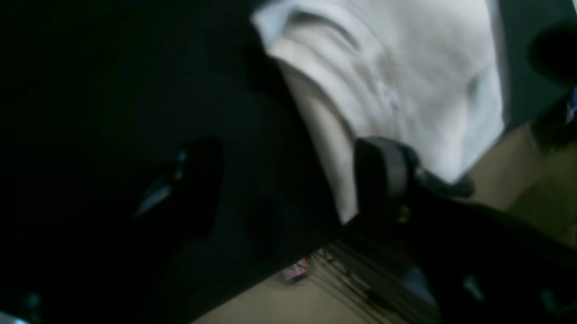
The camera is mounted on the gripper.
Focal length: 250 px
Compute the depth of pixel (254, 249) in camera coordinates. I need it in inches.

8.3

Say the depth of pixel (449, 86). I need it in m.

0.240

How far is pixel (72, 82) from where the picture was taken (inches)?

6.4

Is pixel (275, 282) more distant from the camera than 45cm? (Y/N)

Y

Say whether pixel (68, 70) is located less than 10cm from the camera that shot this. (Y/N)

N

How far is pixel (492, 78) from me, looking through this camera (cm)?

26.2

